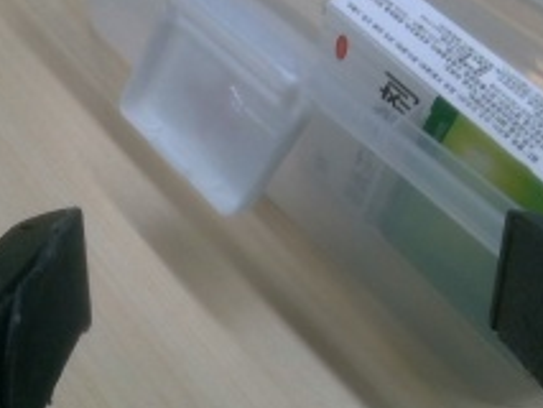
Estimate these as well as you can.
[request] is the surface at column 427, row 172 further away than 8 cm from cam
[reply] yep
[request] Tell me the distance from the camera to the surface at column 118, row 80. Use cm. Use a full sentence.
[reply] The surface at column 118, row 80 lies at roughly 28.7 cm from the camera.
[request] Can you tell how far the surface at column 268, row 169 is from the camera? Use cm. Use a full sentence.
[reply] The distance from the camera to the surface at column 268, row 169 comes out to 18.4 cm.
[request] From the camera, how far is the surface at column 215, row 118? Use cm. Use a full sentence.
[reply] The estimated depth of the surface at column 215, row 118 from the camera is 19.0 cm.
